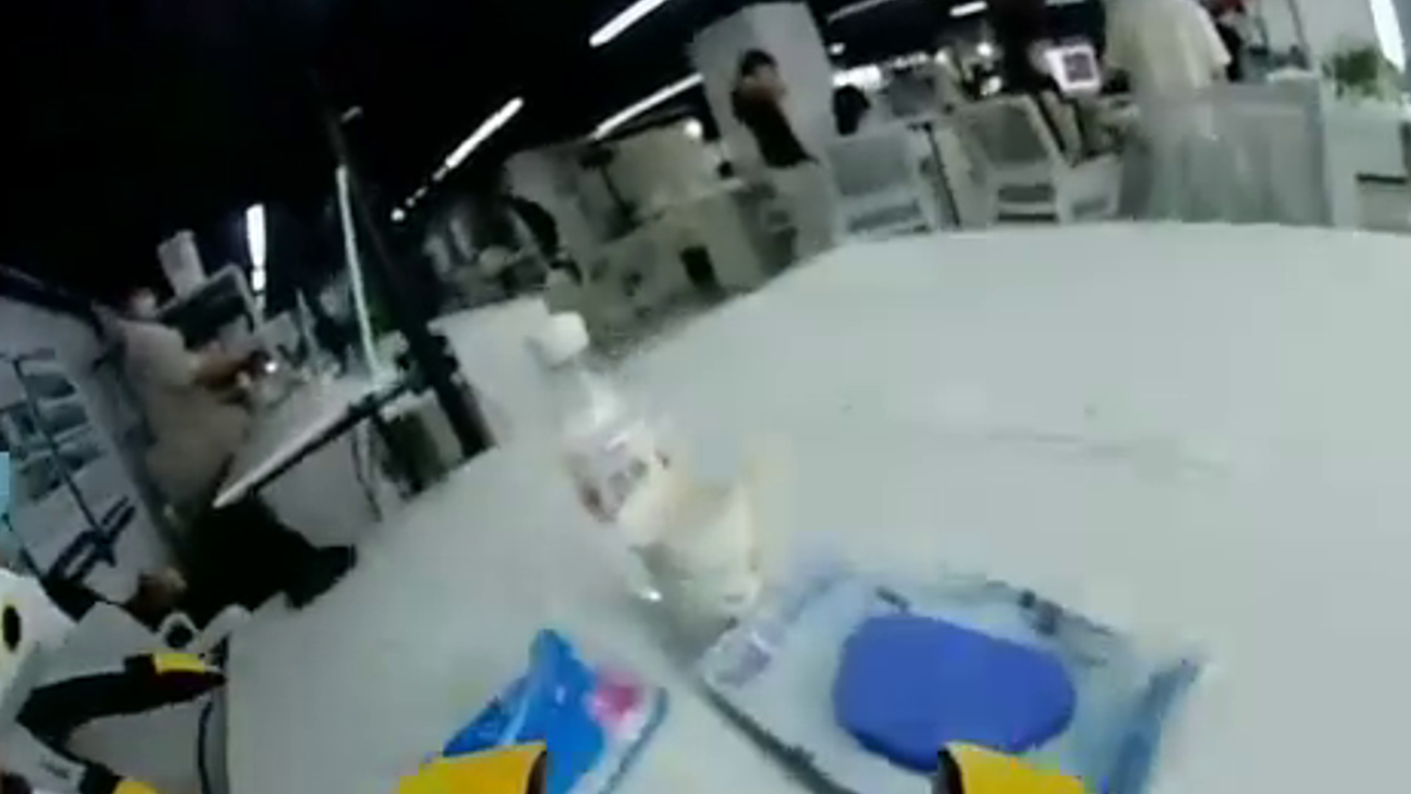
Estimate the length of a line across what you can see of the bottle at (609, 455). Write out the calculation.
Real size ≈ 5.2 cm
Endpoints: (570, 470), (659, 437)
Size in the image = √((659 − 570)² + (470 − 437)²) = 95 px
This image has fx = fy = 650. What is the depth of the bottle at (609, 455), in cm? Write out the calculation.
Depth = focal length × real size / size in the image = 650 × 5.2 / 95 = 35.6 cm
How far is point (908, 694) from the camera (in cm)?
25.0
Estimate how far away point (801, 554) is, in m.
0.388
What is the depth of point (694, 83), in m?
4.937
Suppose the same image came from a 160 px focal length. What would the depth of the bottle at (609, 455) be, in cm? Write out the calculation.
Depth = focal length × real size / size in the image = 160 × 5.2 / 95 = 8.8 cm
